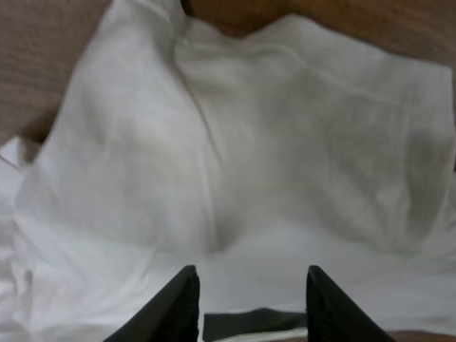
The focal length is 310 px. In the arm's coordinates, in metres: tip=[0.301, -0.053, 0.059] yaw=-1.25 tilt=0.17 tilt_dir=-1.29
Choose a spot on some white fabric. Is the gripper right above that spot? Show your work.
White fabric: pixel (247, 156)
Where the gripper would land: (231, 180)
Error right in the image ≈ 0.008 m
Error up in the image ≈ 0.013 m
Image right, in the arm's axes = (cos(yaw), sin(yaw)) = (cos(-1.25), sin(-1.25)) = (0.315, -0.949)
Image up, in the arm's axes = (-sin(yaw), cos(yaw)) = (0.949, 0.315)
Move = error right × image right + error up × image up = 0.008 × (0.315, -0.949) + 0.013 × (0.949, 0.315) = (0.015, -0.003) m
Target = tip + move = (0.301, -0.053) + (0.015, -0.003) = (0.316, -0.056) m
Distance to move = √(0.015² + (-0.003)²) = 0.015 m
Lined up (within 0.02 m)? 0.015 < 0.02, so yes
